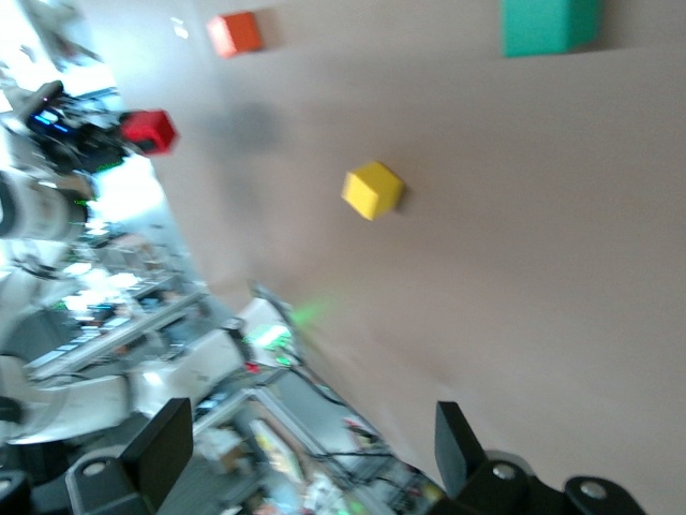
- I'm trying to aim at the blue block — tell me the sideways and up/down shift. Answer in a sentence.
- Move 15.2 centimetres right and 21.0 centimetres up.
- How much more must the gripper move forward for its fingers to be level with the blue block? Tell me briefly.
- 15.5 centimetres ahead.
